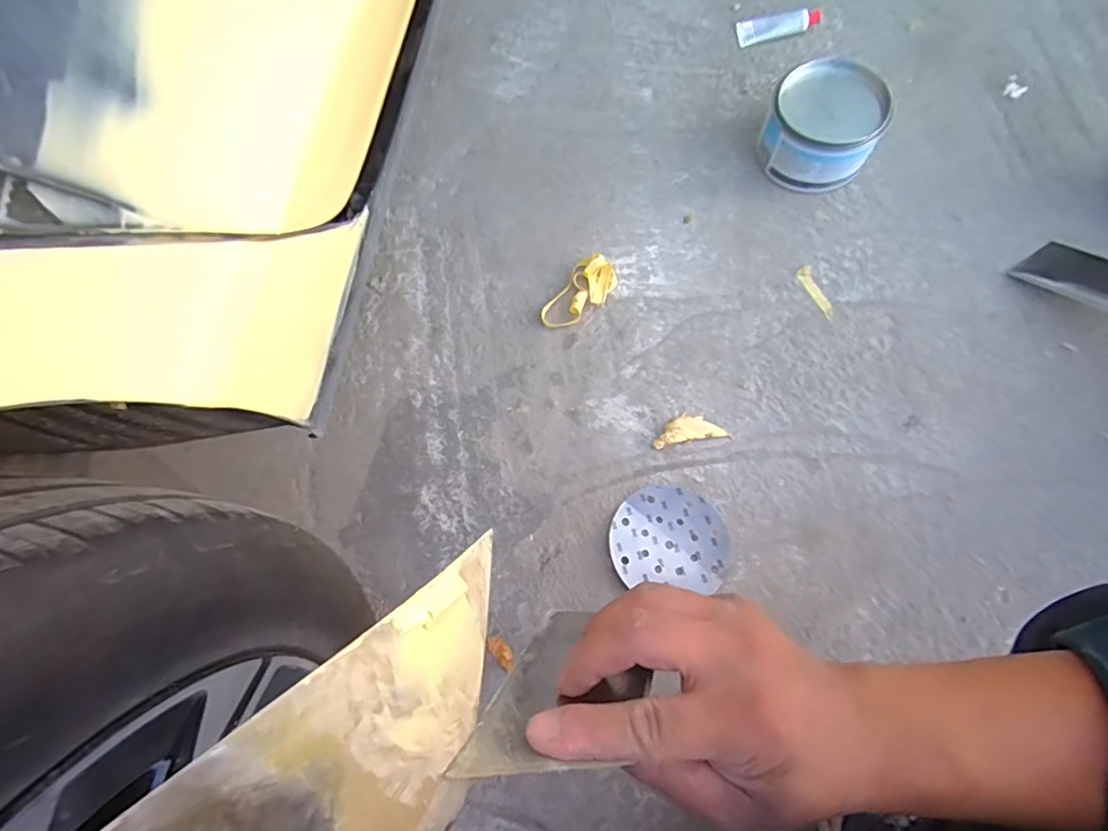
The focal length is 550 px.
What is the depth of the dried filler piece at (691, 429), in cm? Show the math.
Edge pixels: (652, 445), (727, 431)
True span ≈ 9.6 cm
Span in the image = sqrt((727 - 652)^2 + (445 - 431)^2) = 76 px
Depth = focal length * true span / span in the image = 550 * 9.6 / 76 = 69.5 cm
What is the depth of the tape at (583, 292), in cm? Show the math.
Edge pixels: (606, 257), (549, 328)
True span ≈ 12.5 cm
Span in the image = sqrt((606 - 549)^2 + (328 - 257)^2) = 91 px
Depth = focal length * true span / span in the image = 550 * 12.5 / 91 = 75.5 cm
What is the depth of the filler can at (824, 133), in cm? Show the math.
Edge pixels: (763, 122), (890, 121)
True span ≈ 17.7 cm
Span in the image = sqrt((890 - 763)^2 + (122 - 121)^2) = 127 px
Depth = focal length * true span / span in the image = 550 * 17.7 / 127 = 76.7 cm
